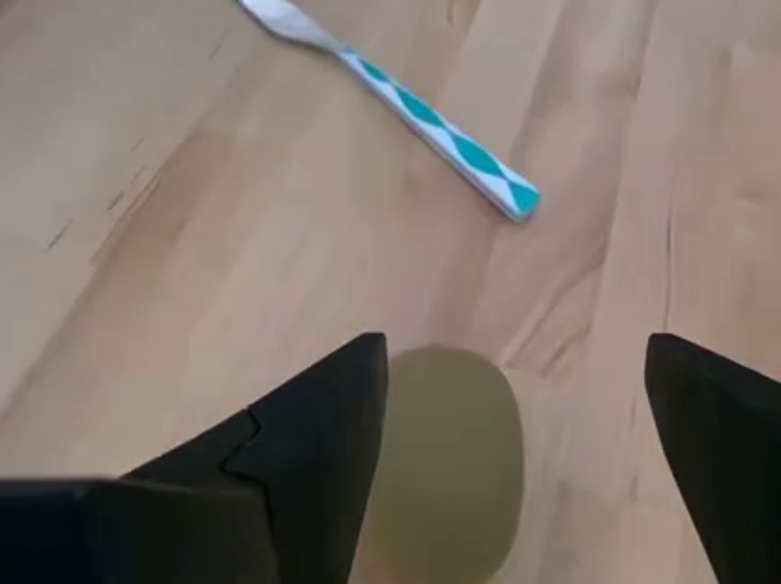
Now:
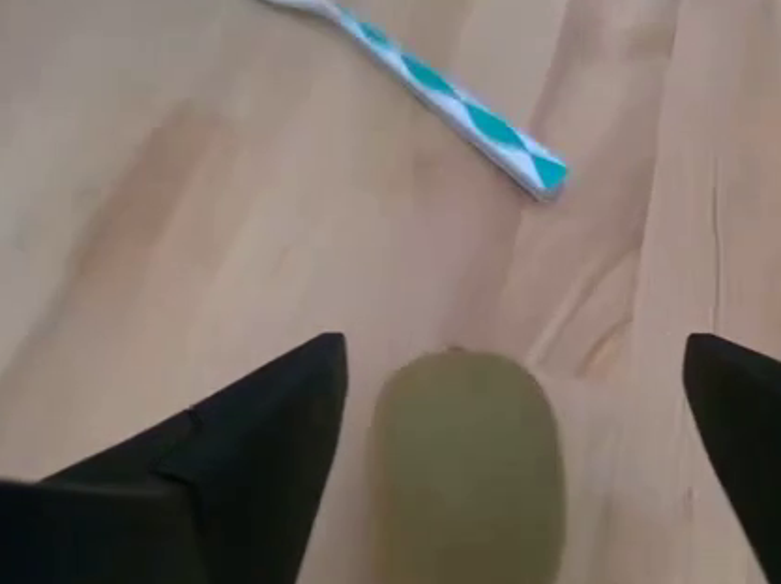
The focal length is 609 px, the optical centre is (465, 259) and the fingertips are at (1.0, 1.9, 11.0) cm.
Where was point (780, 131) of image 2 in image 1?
[731, 170]
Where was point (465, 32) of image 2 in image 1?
[454, 70]
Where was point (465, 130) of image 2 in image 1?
[451, 157]
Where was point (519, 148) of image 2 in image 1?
[498, 175]
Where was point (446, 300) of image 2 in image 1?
[430, 304]
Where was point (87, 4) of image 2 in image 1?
[112, 30]
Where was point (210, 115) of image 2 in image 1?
[226, 133]
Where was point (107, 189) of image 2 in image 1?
[130, 198]
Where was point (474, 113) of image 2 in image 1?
[460, 143]
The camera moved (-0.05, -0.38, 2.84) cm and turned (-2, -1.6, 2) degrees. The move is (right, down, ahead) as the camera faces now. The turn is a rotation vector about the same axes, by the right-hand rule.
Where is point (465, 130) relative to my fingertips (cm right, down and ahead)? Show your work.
Match in image 1: (451, 157)
Lens distortion: small
Without the rotation = (451, 157) rotated by (2, 1.6, -2) degrees = (464, 135)
Disparity in y = 135 − 130 = 5 px, too small to triangulate
Estimated depth ≈ 23.3 cm
Right of the camera = (x − centre x) × depth ÷ focal length = (465 − 465) × 23.3 ÷ 609 = 0.0 cm
Down from the camera = (y − centre y) × depth ÷ focal length = (130 − 259) × 23.3 ÷ 609 = -4.9 cm
From the fingertips = (right, down, depth) − fingertips = (0.0, -4.9, 23.3) − (1.0, 1.9, 11.0) = (-1.0, -6.8, 12.3) cm
Would closing now pinch that exact spot? no
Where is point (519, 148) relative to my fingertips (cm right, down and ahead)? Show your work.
Match in image 1: (498, 175)
Lens distortion: small
Without the rotation = (498, 175) rotated by (2, 1.6, -2) degrees = (512, 152)
Disparity in x = 512 − 519 = -7 px, too small to triangulate
Estimated depth ≈ 22.3 cm
Right of the camera = (x − centre x) × depth ÷ focal length = (519 − 465) × 22.3 ÷ 609 = 2.0 cm
Down from the camera = (y − centre y) × depth ÷ focal length = (148 − 259) × 22.3 ÷ 609 = -4.1 cm
From the fingertips = (right, down, depth) − fingertips = (2.0, -4.1, 22.3) − (1.0, 1.9, 11.0) = (1.0, -6.0, 11.3) cm
Would closing now pinch that exact spot? no
